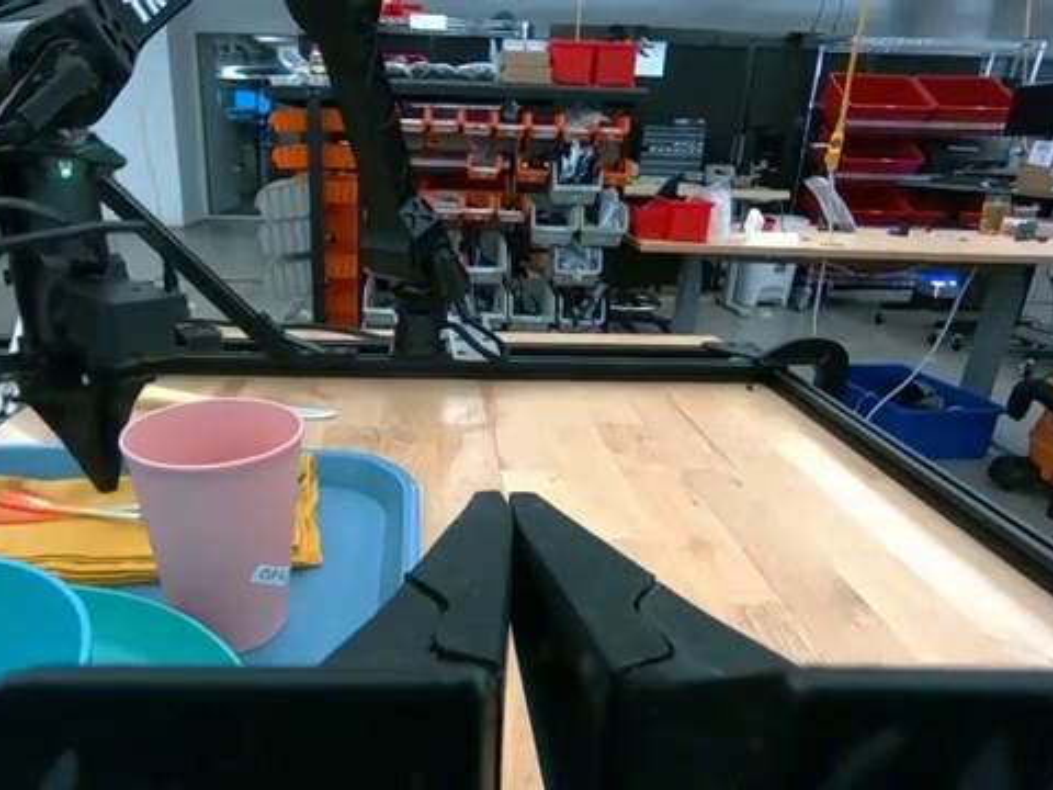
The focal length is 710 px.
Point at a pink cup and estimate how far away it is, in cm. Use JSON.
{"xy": [233, 483], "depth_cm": 29.2}
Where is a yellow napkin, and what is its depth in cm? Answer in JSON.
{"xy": [91, 549], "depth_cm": 38.5}
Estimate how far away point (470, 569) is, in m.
0.076
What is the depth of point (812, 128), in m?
3.459
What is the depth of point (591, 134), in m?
1.953
